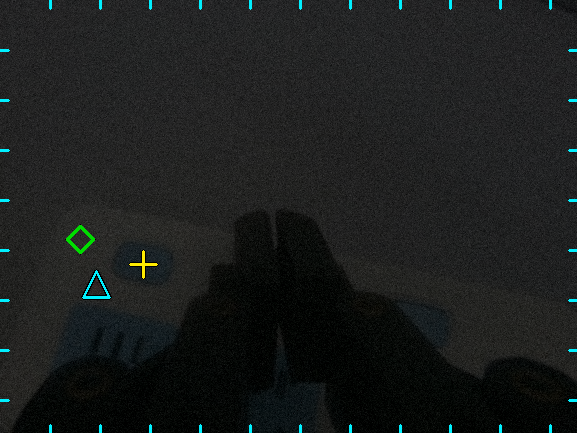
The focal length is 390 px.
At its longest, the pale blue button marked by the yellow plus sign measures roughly two centimetres.
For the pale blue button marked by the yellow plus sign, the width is one centimetre.
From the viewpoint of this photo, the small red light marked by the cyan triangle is twelve centimetres away.
